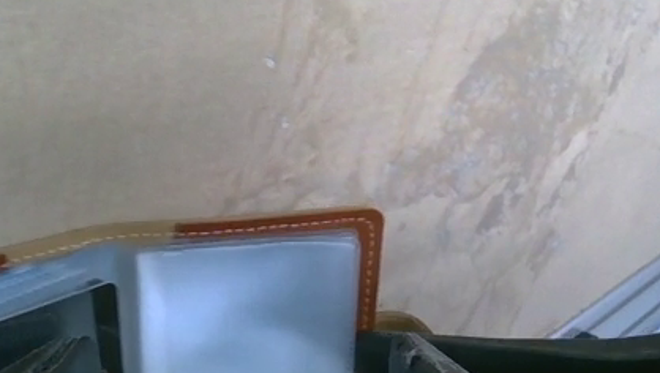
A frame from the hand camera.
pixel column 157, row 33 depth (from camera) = 16.5 centimeters
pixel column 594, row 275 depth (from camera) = 41.9 centimeters
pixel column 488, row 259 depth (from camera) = 31.9 centimeters
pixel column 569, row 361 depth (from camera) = 17.6 centimeters
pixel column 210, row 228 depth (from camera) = 19.3 centimeters
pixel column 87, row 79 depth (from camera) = 15.5 centimeters
